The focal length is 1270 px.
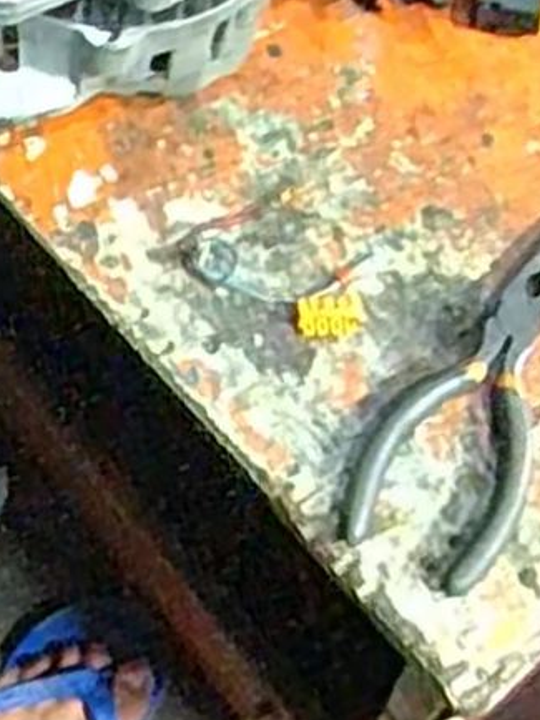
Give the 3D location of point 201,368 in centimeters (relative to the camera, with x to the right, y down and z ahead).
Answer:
(-2.4, 0.3, 45.3)

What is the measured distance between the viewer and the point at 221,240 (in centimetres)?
47.4

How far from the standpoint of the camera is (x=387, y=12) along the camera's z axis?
0.526 meters

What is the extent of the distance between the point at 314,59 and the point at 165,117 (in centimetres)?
6.8

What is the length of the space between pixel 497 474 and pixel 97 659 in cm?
50.3

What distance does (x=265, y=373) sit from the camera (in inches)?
17.83

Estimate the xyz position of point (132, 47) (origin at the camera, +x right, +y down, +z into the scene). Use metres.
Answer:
(-0.049, -0.110, 0.441)

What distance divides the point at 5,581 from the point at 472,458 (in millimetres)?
543

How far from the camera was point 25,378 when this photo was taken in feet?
2.806

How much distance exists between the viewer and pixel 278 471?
43.5cm

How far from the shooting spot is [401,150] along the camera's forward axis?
0.496 meters

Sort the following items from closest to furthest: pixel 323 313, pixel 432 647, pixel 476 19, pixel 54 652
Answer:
pixel 432 647 < pixel 323 313 < pixel 476 19 < pixel 54 652

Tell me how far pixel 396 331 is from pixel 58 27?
6.36 inches

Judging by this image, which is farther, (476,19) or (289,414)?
(476,19)

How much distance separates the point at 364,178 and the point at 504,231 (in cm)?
5.6

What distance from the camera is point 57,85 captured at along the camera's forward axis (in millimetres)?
456

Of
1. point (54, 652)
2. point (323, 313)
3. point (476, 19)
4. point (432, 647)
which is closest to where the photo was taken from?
point (432, 647)

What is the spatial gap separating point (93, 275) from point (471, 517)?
0.530 feet

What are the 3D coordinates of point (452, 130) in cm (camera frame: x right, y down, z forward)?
(7.2, -9.0, 50.0)

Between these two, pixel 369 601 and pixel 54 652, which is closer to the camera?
pixel 369 601

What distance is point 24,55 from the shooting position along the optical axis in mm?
445

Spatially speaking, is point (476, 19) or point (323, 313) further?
point (476, 19)

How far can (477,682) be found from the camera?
41.0 centimetres
